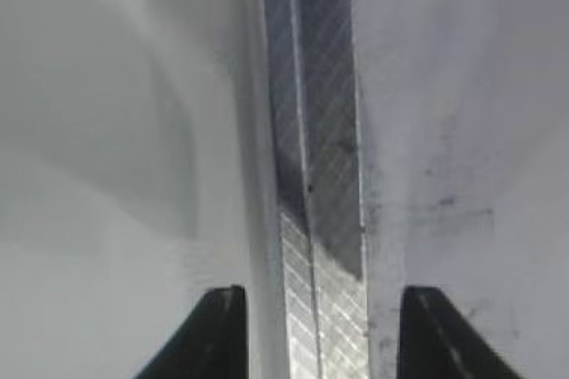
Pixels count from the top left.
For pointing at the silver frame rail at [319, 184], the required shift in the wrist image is up.
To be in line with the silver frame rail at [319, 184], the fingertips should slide 0.1 cm left.
